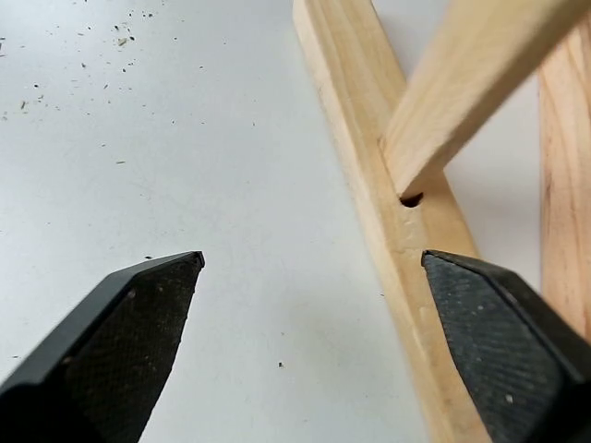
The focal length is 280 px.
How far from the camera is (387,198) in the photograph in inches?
4.67

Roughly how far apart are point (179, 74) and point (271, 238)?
98 millimetres

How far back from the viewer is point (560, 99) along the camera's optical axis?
156 millimetres

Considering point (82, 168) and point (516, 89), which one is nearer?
point (516, 89)

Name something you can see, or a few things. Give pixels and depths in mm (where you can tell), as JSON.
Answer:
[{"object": "loose leg", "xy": [452, 101]}, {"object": "crossbar stub", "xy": [480, 83], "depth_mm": 72}]

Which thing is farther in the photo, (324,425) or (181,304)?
(324,425)

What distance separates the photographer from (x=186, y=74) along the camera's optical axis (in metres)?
0.143

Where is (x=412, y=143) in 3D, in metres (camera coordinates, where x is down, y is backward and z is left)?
(-0.035, -0.103, -0.039)

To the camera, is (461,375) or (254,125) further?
(254,125)

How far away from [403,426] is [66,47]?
0.777 ft

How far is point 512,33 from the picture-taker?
62 mm

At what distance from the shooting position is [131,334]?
64mm

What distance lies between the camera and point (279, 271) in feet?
0.405

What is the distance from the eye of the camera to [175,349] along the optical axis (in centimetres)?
8.3

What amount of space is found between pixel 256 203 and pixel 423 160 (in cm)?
7.3

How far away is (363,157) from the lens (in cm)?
12.3

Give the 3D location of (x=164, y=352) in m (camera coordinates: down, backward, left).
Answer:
(0.031, -0.077, 0.039)

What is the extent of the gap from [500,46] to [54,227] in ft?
0.539
